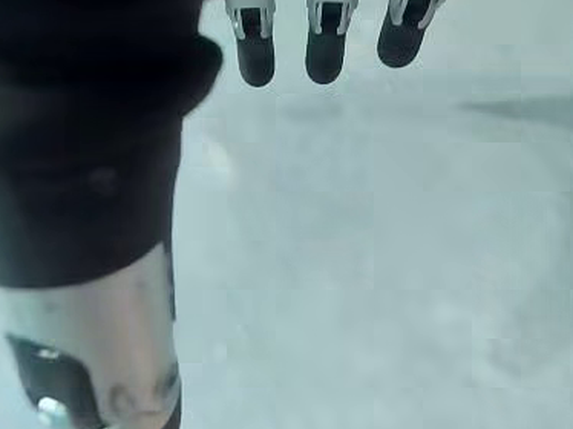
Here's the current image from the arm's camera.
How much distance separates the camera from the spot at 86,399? 3.3 inches
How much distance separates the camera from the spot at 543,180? 8.9 inches
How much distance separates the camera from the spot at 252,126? 8.5 inches
